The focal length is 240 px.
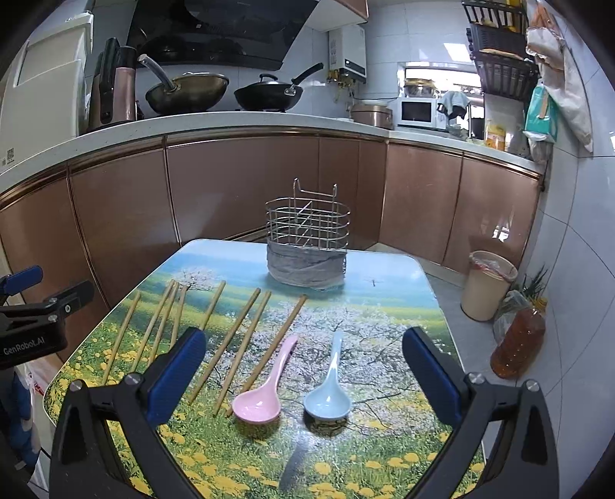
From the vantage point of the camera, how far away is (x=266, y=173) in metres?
0.706

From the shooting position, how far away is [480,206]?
92.8 cm

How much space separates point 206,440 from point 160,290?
31.4 cm

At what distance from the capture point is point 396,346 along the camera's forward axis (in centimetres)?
29.6

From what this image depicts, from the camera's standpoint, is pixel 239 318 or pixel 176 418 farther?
pixel 239 318

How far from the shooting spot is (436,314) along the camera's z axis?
34.7 centimetres

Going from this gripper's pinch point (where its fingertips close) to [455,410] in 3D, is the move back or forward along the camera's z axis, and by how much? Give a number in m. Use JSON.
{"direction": "back", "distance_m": 0.074}

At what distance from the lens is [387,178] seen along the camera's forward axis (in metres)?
1.265

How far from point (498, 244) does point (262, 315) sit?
47.65 inches

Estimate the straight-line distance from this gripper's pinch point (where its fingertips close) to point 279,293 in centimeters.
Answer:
28.3

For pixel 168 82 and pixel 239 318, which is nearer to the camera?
pixel 239 318

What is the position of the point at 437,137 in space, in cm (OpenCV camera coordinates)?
(68.6, -62.4, 95.8)

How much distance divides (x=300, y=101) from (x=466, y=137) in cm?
111.5

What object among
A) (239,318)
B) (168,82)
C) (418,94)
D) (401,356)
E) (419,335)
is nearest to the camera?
(419,335)

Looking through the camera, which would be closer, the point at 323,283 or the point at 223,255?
the point at 323,283

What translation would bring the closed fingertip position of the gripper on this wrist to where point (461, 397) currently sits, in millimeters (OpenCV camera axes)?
(52, 11, -73)

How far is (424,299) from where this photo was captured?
387mm

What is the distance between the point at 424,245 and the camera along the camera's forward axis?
124.5 centimetres

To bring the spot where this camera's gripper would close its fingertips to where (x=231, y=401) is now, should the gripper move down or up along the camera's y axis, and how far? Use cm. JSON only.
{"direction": "down", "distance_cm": 12.6}

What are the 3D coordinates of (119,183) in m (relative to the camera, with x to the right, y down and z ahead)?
(-0.431, -0.176, 0.402)

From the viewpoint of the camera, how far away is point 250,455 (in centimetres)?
16.6

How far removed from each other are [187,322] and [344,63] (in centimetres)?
180.2

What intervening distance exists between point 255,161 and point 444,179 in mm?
958

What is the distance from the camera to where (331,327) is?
33.5cm

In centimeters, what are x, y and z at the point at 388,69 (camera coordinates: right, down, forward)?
(67.5, -153.2, 135.8)

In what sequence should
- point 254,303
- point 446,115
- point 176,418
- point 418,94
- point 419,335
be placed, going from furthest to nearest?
point 418,94 > point 446,115 > point 254,303 > point 176,418 > point 419,335

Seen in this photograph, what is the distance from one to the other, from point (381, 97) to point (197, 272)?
1.900 metres
